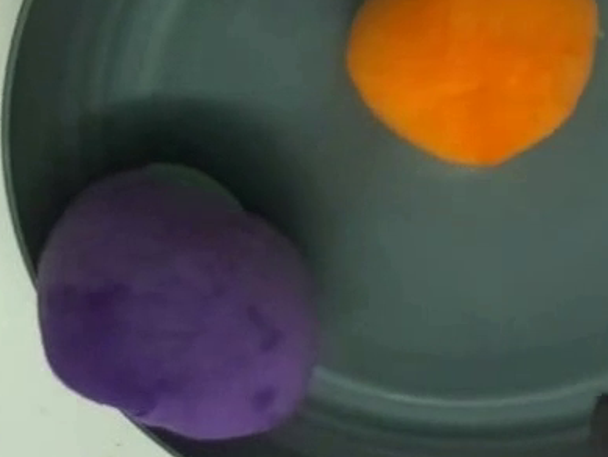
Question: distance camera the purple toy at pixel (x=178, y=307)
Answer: about 29.6 cm

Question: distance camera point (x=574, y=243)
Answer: about 35.1 cm

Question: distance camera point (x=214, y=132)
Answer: about 33.8 cm

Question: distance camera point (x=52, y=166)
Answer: about 32.4 cm

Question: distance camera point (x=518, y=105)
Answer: about 28.1 cm

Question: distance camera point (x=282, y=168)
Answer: about 34.5 cm

